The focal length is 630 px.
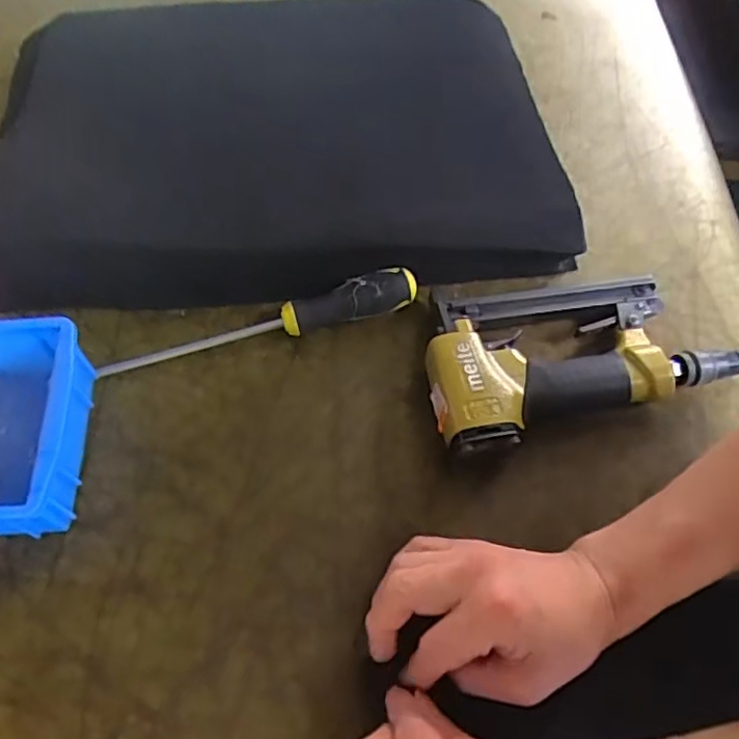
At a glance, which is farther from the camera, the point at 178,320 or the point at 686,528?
the point at 178,320

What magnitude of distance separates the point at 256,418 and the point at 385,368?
0.108 m

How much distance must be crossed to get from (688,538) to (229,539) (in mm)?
280

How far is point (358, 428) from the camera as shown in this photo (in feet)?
1.497

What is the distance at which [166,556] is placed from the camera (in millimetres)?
407

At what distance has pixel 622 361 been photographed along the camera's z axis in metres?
0.466

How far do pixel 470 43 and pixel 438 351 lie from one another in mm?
340

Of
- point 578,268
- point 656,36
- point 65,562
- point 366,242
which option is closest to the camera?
point 65,562

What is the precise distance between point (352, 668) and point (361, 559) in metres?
0.065

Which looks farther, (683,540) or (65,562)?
(65,562)

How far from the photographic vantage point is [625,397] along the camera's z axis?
18.19 inches

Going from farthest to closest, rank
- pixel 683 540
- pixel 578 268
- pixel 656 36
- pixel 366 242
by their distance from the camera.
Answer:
pixel 656 36, pixel 578 268, pixel 366 242, pixel 683 540

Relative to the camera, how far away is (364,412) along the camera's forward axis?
462 mm

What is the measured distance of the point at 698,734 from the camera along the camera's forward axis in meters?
0.367

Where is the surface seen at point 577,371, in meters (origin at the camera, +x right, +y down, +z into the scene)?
(0.151, 0.001, 0.458)

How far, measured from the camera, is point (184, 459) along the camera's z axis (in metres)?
0.440

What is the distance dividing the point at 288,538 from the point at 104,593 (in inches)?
4.72

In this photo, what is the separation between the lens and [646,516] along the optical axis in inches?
15.12

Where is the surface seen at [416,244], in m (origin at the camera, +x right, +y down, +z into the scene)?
(0.036, -0.097, 0.484)

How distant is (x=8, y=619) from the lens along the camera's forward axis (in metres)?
0.387

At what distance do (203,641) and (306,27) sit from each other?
507mm

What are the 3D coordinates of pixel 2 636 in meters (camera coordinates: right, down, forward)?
(-0.226, 0.164, 0.383)

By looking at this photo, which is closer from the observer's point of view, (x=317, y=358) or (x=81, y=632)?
(x=81, y=632)
